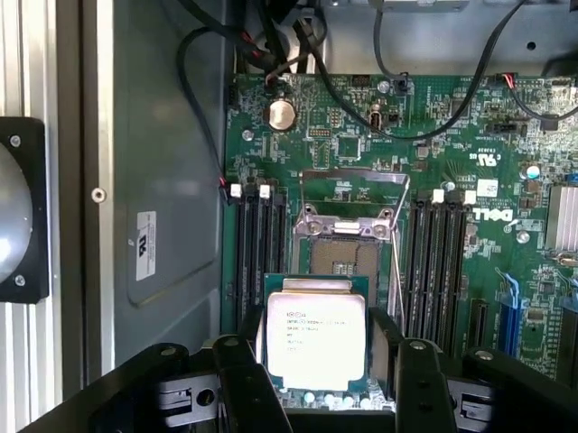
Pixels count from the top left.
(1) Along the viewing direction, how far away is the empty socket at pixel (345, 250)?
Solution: 25.1 cm.
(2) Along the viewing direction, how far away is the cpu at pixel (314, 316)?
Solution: 14.0 cm.
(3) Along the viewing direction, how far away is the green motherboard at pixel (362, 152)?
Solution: 25.0 cm.
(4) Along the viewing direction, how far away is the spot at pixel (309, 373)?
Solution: 14.0 cm.
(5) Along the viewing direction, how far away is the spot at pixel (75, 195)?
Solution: 11.4 cm.
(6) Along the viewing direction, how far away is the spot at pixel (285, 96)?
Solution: 25.3 cm.
